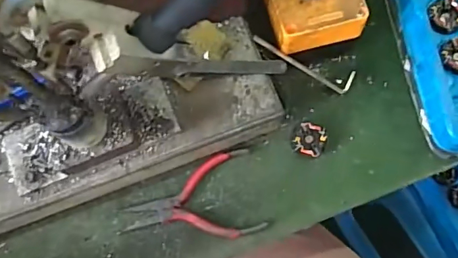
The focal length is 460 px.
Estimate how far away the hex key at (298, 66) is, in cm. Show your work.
Edges: (252, 39), (355, 76)
Real span across the line of sight ≈ 9.4 cm
Span in pixels = √((355 − 252)² + (76 − 39)²) = 109 px
Depth = focal length × real span ÷ span in pixels = 460 × 9.4 ÷ 109 = 39.7 cm
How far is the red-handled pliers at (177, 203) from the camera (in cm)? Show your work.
Edges: (120, 232), (248, 149)
Real span across the line of sight ≈ 12.8 cm
Span in pixels = √((248 − 120)² + (232 − 149)²) = 153 px
Depth = focal length × real span ÷ span in pixels = 460 × 12.8 ÷ 153 = 38.5 cm
